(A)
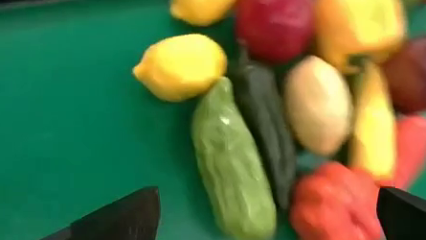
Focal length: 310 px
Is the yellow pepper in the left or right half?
Right.
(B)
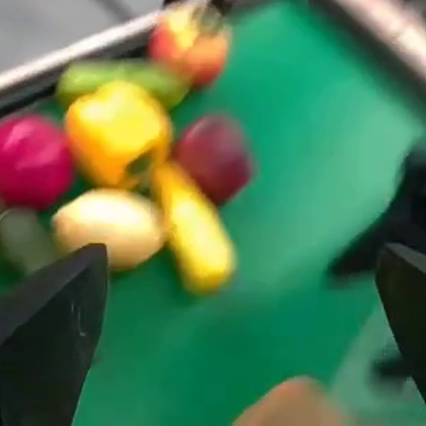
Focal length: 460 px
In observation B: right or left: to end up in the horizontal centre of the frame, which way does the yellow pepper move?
Right.
